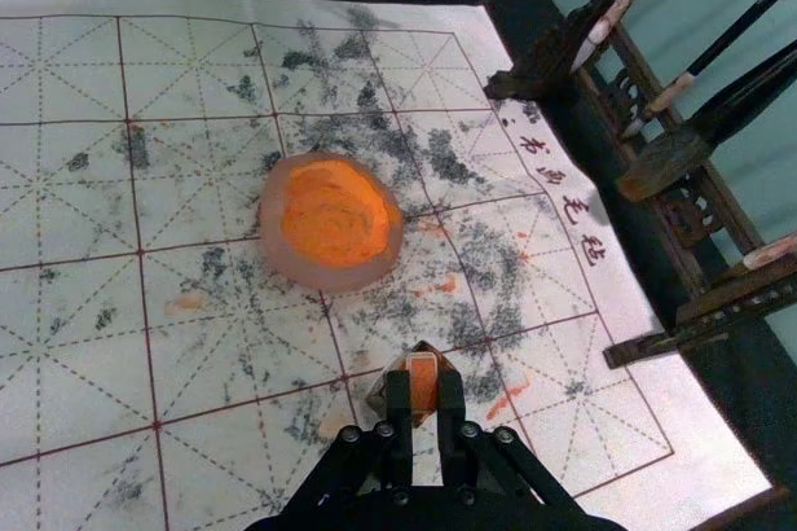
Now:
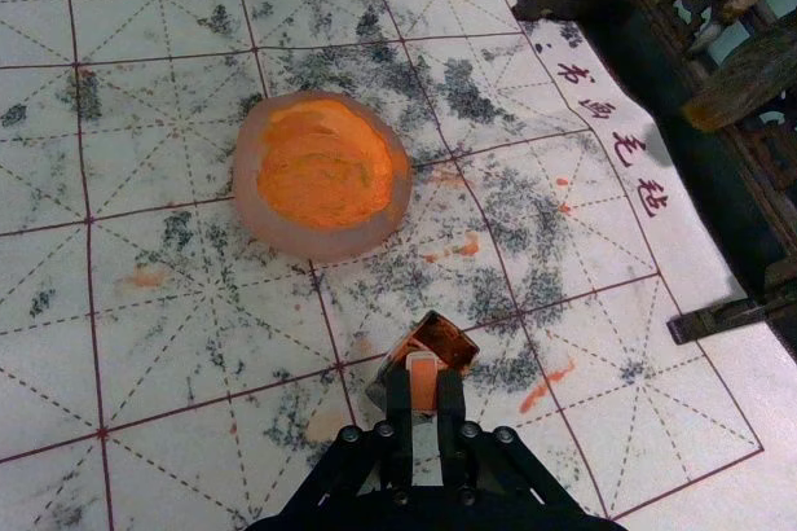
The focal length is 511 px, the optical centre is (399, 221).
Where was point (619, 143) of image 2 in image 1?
[567, 204]
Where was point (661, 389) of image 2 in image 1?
[597, 403]
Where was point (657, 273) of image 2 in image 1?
[596, 311]
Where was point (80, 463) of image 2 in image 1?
[139, 449]
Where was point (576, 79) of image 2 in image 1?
[534, 150]
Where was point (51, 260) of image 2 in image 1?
[111, 284]
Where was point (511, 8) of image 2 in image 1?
[483, 88]
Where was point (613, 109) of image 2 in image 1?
[564, 176]
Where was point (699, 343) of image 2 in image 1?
[627, 368]
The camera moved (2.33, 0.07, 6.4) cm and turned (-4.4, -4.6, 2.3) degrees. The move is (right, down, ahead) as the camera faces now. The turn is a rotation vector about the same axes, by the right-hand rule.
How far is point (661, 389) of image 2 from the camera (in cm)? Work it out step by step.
Same point in image 1: (597, 403)
Lens distortion: small
Corrected for the turn = (597, 403) rotated by (4.4, 4.6, -2.3) degrees = (647, 357)
Disparity in y = 357 − 389 = -32 px
Pixels from centre = 357 − 221 = 136 px
Depth = (focal length × move down − pixels from centre × move ahead) / disparity = (511 × 0.07 − 136 × 6.4) / (-32) = (35.77 − 870.4) / (-32) = -834.63 / (-32) = 26.1 cm
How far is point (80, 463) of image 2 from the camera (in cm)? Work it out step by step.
Same point in image 1: (139, 449)
Lens distortion: small
Corrected for the turn = (139, 449) rotated by (4.4, 4.6, -2.3) degrees = (203, 405)
Disparity in x = 203 − 80 = 123 px
Pixels from centre = 203 − 399 = -196 px
Depth = (focal length × move right − pixels from centre × move ahead) / disparity = (511 × 2.33 − (-196) × 6.4) / 123 = (1190.63 − (-1254.4)) / 123 = 2445.03 / 123 = 19.9 cm
